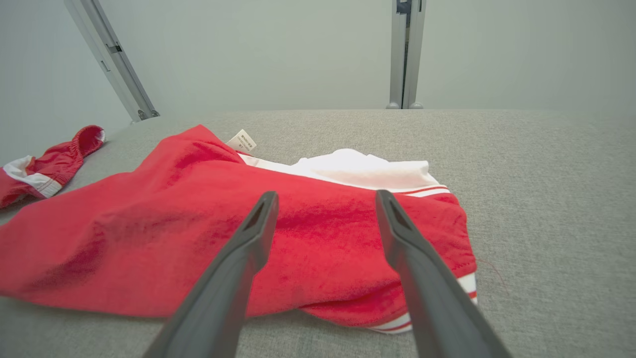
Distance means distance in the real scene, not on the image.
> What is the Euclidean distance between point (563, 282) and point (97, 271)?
about 32.4cm
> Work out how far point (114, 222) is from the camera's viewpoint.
about 17.2cm
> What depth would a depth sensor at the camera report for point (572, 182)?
about 21.5cm
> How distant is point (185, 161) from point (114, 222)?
about 6.9cm
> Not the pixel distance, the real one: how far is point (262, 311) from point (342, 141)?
about 22.2cm
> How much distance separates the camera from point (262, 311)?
about 15.1cm
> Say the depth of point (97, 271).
about 17.7cm
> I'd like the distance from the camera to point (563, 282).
about 15.1cm
